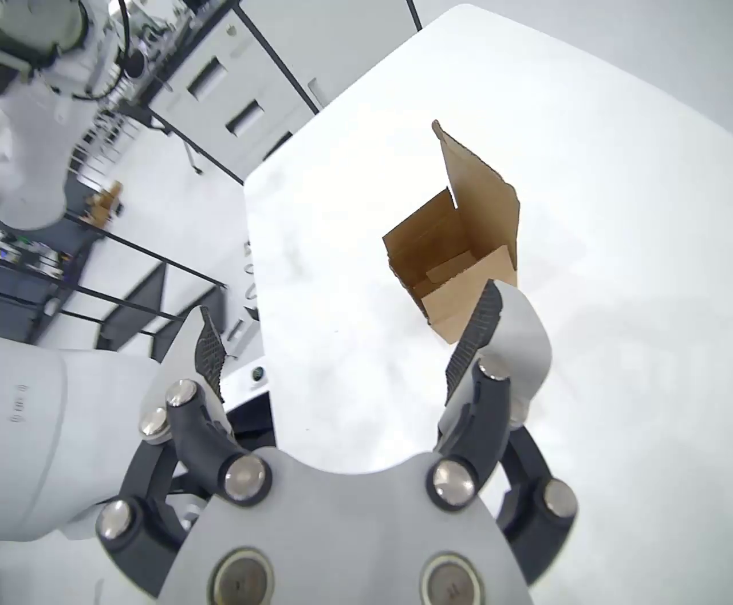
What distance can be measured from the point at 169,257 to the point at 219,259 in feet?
2.449

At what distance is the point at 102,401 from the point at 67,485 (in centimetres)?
8.9

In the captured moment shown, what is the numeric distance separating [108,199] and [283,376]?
4.196m

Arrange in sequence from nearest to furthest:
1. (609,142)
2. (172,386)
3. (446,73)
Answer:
(172,386) → (609,142) → (446,73)

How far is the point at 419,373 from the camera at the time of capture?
301mm

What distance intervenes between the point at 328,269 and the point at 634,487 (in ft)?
1.294

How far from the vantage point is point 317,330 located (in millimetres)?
393

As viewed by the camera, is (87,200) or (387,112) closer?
(387,112)

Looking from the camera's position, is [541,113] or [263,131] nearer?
[541,113]

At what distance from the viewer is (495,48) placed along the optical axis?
1.303ft

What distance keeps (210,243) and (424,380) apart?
2.082m

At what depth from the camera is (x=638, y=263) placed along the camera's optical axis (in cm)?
22.7

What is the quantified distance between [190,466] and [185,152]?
3685 millimetres

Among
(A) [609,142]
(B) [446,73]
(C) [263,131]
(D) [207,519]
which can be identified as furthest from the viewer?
(C) [263,131]

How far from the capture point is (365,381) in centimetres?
33.1

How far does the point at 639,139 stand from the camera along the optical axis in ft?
0.832

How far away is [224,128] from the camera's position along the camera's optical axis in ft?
2.587

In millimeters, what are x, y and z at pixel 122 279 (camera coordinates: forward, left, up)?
(2621, 2264, 155)

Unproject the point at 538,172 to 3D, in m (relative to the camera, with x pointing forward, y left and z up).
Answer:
(0.305, -0.214, 0.143)

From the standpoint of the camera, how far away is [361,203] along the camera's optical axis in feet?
1.422

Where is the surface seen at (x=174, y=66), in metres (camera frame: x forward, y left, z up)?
(0.633, 0.443, 0.569)

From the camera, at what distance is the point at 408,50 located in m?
0.503

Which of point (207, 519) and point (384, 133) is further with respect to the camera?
point (384, 133)
